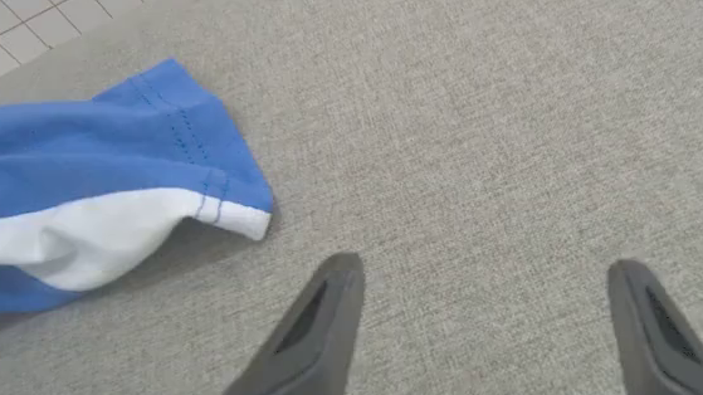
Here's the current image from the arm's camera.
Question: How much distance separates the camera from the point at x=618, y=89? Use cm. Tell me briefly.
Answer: I'd say 17.4 cm.

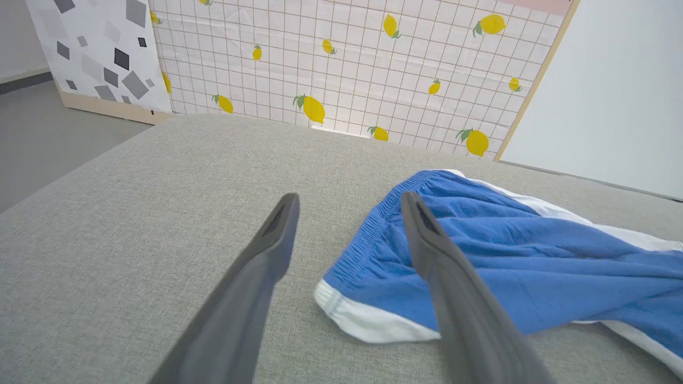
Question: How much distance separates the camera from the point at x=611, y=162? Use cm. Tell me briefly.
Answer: I'd say 104.3 cm.

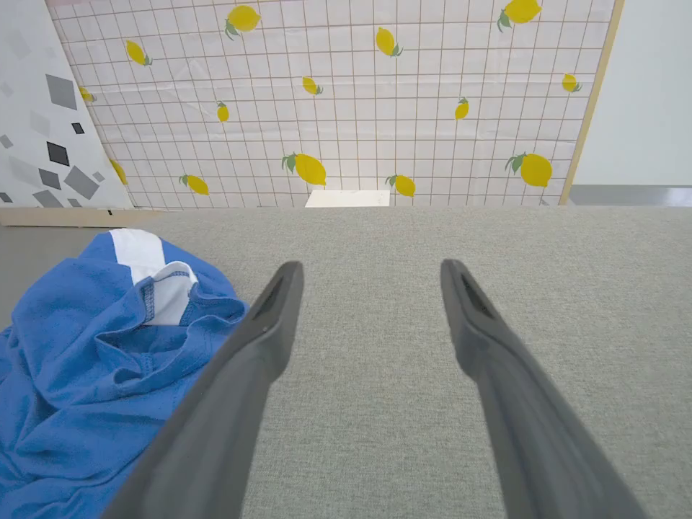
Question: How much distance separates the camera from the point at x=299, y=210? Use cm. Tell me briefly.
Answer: I'd say 45.9 cm.

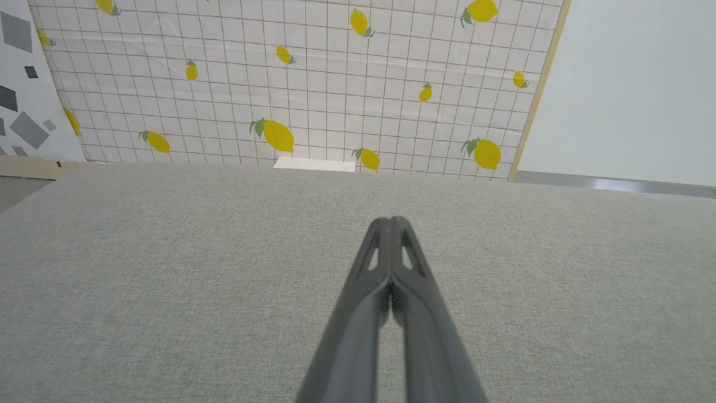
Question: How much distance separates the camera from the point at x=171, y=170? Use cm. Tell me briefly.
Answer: I'd say 41.0 cm.

